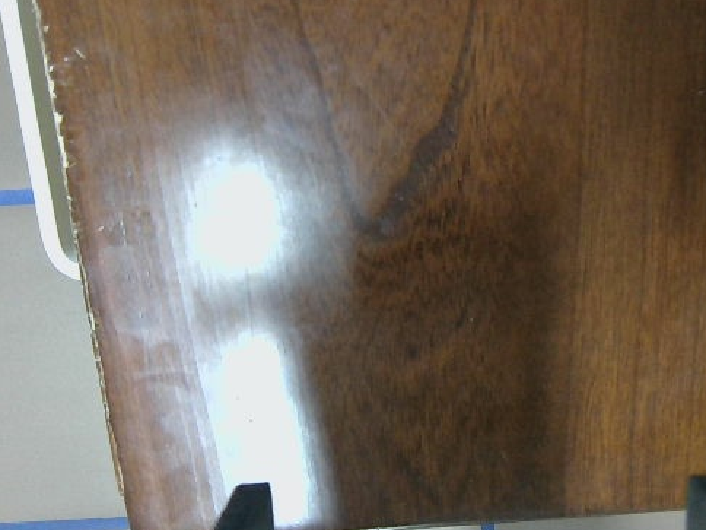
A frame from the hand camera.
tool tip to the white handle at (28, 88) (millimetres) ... 239
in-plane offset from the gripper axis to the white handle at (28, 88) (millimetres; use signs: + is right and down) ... (-172, -110)
